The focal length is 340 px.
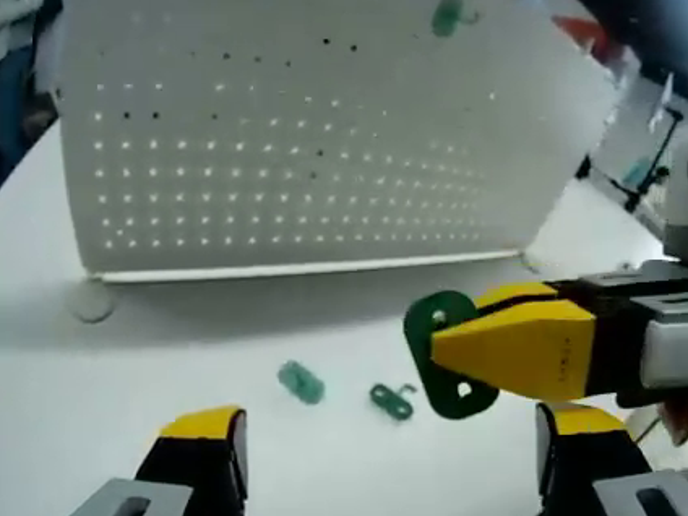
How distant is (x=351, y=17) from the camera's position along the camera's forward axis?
0.23 m

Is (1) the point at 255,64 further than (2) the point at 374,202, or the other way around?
(2) the point at 374,202

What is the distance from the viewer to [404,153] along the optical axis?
0.35 meters

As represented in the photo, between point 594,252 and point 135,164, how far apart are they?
1.00 m

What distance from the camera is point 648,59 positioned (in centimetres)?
268.0

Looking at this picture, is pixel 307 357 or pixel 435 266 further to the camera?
pixel 435 266

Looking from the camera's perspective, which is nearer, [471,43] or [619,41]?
[471,43]

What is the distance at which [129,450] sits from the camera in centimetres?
19.9

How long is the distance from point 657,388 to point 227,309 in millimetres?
348

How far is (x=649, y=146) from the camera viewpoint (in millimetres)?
3047

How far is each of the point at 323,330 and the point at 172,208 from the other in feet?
0.64

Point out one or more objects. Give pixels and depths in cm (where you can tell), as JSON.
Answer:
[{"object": "counter", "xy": [77, 387]}, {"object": "green hook", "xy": [425, 369], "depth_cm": 10.3}]

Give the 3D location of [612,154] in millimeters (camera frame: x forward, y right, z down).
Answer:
(3549, 3680, -1433)

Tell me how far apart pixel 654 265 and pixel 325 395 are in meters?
0.27

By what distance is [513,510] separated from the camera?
0.22 meters

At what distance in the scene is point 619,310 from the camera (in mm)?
74

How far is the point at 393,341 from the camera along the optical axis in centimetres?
36.6

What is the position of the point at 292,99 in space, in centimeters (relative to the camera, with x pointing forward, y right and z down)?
(27.0, -4.6, -13.3)
